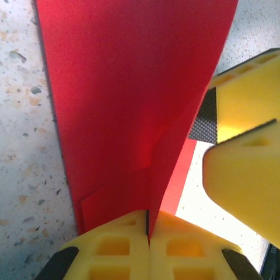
[request] Alignment to the sheet located at (135, 87), two components please: lateral and vertical. (Unit: centimetres) No need to be exact.
[reply] Left: 1 cm, up: 5 cm.
[request] Given the gripper's current pointing direction, how far ahead of the fingertips is the sheet located at (135, 87)? (Unit: centimetres) No need to be exact.
[reply] 3 cm.
